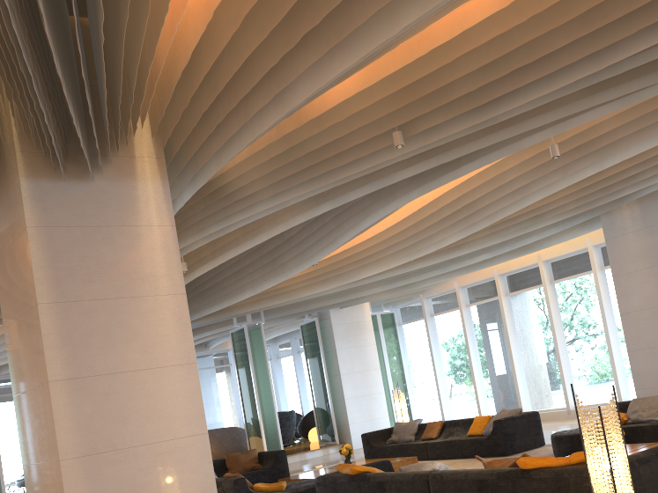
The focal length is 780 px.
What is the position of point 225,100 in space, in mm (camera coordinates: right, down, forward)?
(-787, -1115, 6263)

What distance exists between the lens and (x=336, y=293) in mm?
17873

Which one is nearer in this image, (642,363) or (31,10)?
(31,10)

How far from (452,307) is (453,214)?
8.04 metres

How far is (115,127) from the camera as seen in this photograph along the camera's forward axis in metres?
6.88

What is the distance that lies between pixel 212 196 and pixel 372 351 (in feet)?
38.0

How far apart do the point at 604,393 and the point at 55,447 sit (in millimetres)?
12515

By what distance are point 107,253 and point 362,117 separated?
254 cm

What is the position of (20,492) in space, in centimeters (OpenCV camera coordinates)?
(-849, 680, 2173)

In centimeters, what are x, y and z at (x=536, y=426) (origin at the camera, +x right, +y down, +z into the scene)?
(327, 282, 1189)

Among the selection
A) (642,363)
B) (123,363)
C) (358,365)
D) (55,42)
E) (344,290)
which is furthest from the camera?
(358,365)

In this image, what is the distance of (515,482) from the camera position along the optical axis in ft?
18.4

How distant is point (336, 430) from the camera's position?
19.0 meters

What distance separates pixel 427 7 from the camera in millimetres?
4716

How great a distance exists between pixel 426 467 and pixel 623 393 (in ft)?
32.1

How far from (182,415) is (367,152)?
9.75 ft

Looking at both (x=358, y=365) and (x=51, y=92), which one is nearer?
(x=51, y=92)

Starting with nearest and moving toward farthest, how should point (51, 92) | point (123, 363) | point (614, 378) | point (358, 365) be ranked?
point (51, 92) → point (123, 363) → point (614, 378) → point (358, 365)

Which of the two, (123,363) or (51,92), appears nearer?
(51,92)

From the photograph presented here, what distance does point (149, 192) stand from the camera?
281 inches

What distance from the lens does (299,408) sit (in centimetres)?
2589

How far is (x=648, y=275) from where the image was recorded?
39.3ft

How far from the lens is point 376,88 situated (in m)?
6.95
